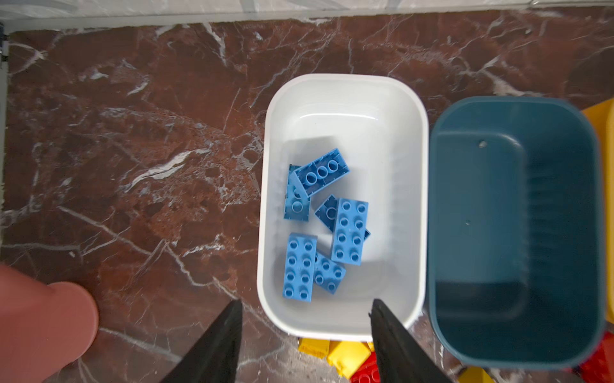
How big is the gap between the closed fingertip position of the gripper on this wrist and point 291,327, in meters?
0.14

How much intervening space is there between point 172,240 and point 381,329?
284 millimetres

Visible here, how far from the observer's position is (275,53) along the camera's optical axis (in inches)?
11.35

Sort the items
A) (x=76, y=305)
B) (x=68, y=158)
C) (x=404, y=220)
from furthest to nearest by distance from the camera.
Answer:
(x=68, y=158), (x=76, y=305), (x=404, y=220)

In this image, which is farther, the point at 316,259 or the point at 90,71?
the point at 90,71

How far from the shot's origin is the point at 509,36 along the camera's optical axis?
283 millimetres

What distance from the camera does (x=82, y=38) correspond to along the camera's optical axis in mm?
297

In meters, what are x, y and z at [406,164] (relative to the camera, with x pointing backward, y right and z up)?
(-0.236, 0.112, 0.027)

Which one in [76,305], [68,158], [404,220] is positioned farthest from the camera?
[68,158]

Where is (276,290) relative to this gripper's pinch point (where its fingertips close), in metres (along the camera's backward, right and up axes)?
(-0.132, -0.031, -0.049)

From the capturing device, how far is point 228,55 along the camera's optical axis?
29.0 centimetres

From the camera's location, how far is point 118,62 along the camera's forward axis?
294 millimetres

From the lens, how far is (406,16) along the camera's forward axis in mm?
288

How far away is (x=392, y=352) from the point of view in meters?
0.07

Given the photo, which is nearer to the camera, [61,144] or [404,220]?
[404,220]

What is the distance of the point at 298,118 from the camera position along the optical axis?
0.27 meters

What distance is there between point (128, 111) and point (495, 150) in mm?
483

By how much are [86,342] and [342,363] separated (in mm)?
314

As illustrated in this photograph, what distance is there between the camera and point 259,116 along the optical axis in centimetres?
28.5

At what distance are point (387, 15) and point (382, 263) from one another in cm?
30.6

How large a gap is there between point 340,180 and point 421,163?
0.309 ft

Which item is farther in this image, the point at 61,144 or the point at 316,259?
the point at 61,144

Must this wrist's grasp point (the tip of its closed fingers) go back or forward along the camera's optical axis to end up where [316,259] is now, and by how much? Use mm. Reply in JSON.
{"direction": "forward", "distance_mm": 158}

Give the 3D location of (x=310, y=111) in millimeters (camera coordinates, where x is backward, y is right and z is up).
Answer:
(-268, 7, 92)

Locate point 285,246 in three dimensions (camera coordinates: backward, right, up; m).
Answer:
(-0.267, -0.024, -0.065)

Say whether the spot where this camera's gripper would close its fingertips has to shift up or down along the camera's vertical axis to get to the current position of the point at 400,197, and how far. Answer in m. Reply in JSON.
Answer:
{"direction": "up", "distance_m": 0.043}

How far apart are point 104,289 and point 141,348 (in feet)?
0.28
